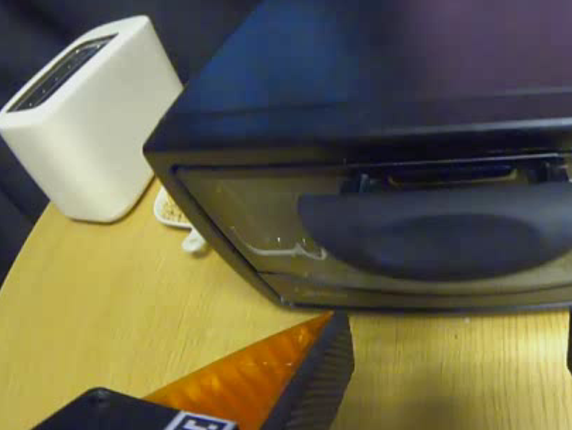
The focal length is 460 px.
<question>how far away is the toaster oven at (507, 156) from the camera in this shot
Reply in plain English.</question>
<answer>The z-distance from the camera to the toaster oven at (507, 156) is 5.4 inches.</answer>
<question>Of pixel (396, 140) and pixel (531, 425), which one is farther from the camera? Reply in plain English.</question>
<answer>Comparing pixel (531, 425) with pixel (396, 140), the object at greater depth is pixel (531, 425).</answer>
<question>how far is it pixel (396, 140) to pixel (455, 186)
Reply in plain English.</question>
<answer>Pixel (455, 186) lies at a distance from pixel (396, 140) of about 1.1 inches.</answer>
<question>Is pixel (530, 160) or pixel (215, 212) the nearer one? Reply in plain English.</question>
<answer>Depth-wise, of pixel (530, 160) and pixel (215, 212), the nearer is pixel (530, 160).</answer>
<question>How far back from the lens is pixel (541, 2)? Reply in plain English.</question>
<answer>The camera is separated from pixel (541, 2) by 6.8 inches.</answer>
<question>Pixel (156, 228) is how far from the camera? Reply in plain English.</question>
<answer>Pixel (156, 228) has a depth from the camera of 17.3 inches.</answer>
